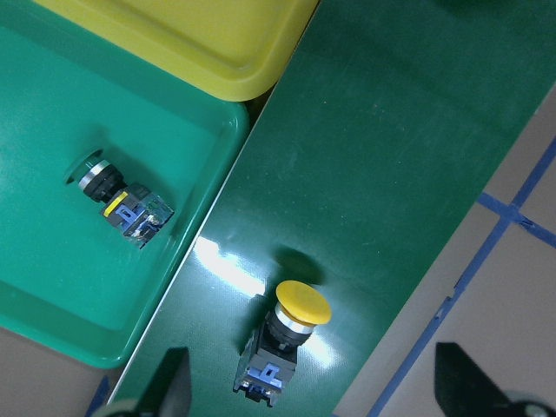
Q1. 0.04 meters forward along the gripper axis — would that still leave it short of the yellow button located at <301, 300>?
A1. yes

